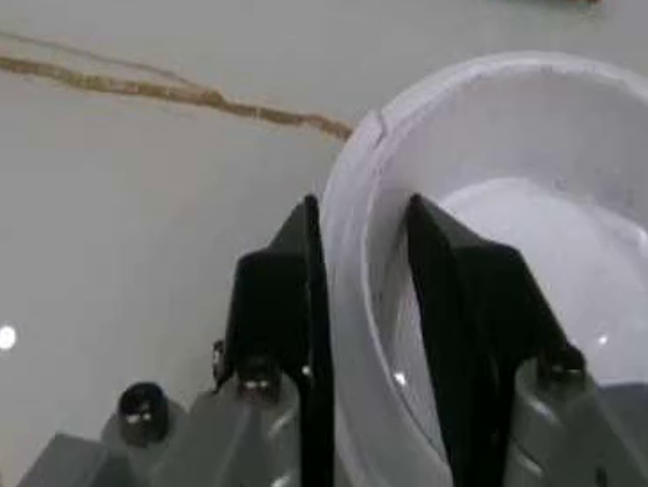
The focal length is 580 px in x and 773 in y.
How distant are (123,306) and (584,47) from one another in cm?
15.3

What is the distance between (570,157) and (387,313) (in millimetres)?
56

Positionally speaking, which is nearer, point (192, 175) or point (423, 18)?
point (192, 175)

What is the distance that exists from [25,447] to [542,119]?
126mm

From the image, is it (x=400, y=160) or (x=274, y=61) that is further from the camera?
(x=274, y=61)

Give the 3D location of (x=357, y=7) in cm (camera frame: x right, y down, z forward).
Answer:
(1.1, -5.8, 18.9)

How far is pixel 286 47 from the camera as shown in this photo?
0.577 ft

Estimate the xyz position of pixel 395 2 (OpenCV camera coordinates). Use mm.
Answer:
(24, -60, 192)

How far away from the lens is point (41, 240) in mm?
134

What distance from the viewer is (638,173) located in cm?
13.6

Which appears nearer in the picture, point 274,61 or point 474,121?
point 474,121

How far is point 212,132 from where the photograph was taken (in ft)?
0.510

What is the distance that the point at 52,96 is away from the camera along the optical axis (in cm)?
15.8

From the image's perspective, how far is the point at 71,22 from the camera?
17.5 cm

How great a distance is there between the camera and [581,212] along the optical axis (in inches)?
5.49

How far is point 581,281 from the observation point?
0.130 metres

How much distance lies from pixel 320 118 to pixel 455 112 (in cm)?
4.1

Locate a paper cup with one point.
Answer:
(595, 287)
